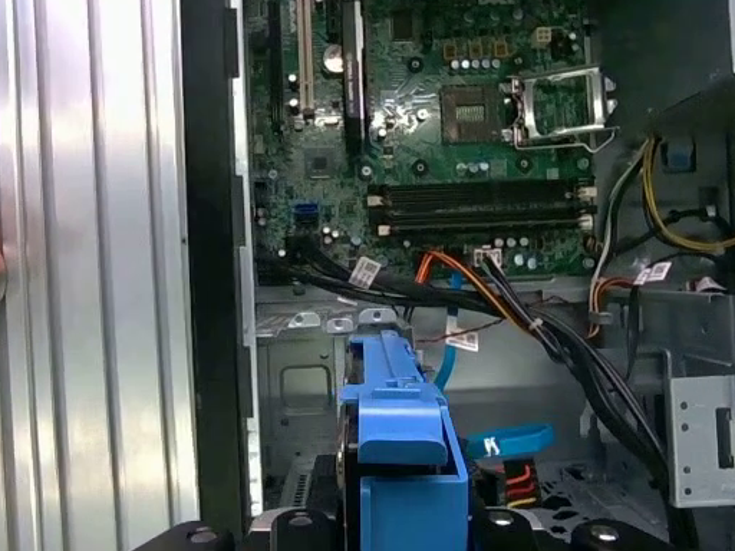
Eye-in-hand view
distance from camera to the spot at pixel x=138, y=89 = 420 millimeters.
the spot at pixel x=211, y=177 vs the spot at pixel x=633, y=124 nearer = The spot at pixel x=211, y=177.
camera depth of the spot at pixel x=563, y=350 = 353 millimeters.
Euclidean the spot at pixel x=138, y=89–the spot at pixel x=587, y=337 = 370 millimeters.
